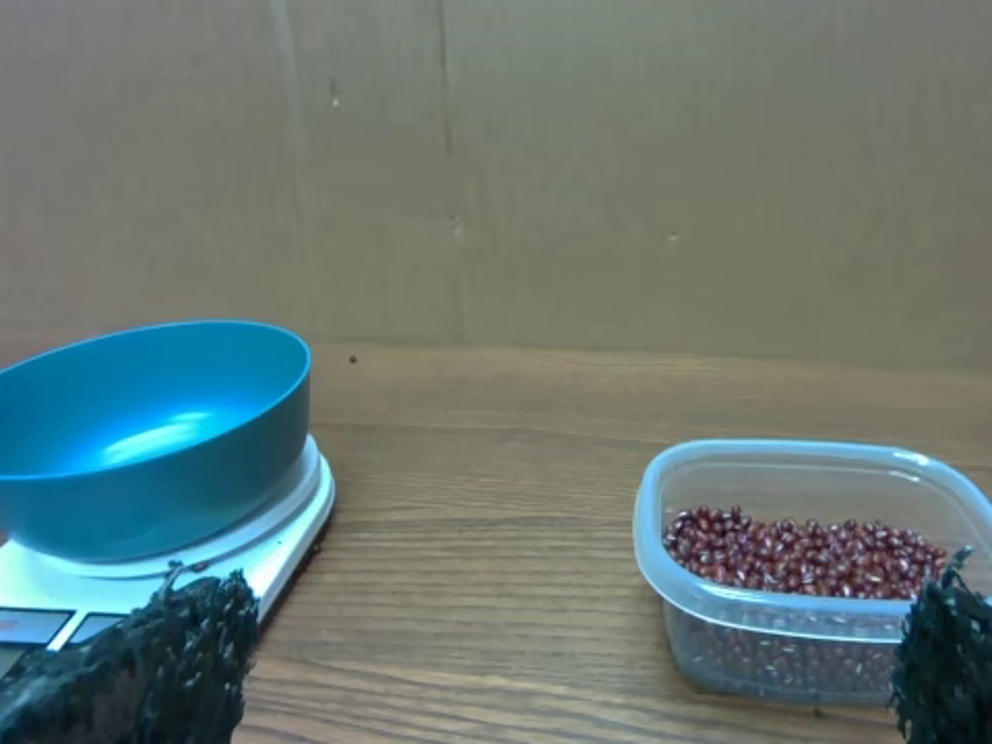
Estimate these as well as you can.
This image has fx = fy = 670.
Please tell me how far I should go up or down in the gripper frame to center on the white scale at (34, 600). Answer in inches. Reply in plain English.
The up/down offset of the white scale at (34, 600) from the tool axis, in the gripper's own frame, is 6.2 inches down.
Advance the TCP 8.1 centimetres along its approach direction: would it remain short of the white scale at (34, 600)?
yes
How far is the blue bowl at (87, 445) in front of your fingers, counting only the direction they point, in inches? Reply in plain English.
Only counting the approach direction, the blue bowl at (87, 445) is forward of the fingertip plane by 10.0 inches.
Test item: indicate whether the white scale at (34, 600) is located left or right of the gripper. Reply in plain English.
To reach the white scale at (34, 600), the hand has to go left.
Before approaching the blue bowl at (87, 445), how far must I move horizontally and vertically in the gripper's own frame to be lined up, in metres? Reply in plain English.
To center the blue bowl at (87, 445) on the tool axis, the gripper moves 0.287 metres to the left and 0.127 metres down.
